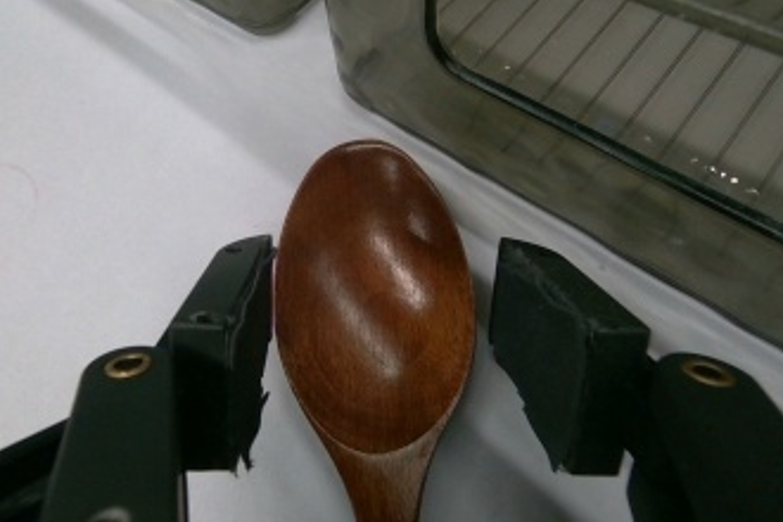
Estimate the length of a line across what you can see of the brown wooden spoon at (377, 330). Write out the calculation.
Actual size ≈ 3.5 cm
Edges: (276, 330), (475, 330)
Apparent size = 475 - 276 = 199 px
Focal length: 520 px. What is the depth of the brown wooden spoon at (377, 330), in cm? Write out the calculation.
Depth = focal length × actual size / apparent size = 520 × 3.5 / 199 = 9.1 cm
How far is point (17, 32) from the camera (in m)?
0.182
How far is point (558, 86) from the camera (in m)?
0.135
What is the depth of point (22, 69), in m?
0.173
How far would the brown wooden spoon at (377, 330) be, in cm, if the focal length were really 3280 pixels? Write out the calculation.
Depth = focal length × actual size / apparent size = 3280 × 3.5 / 199 = 57.7 cm
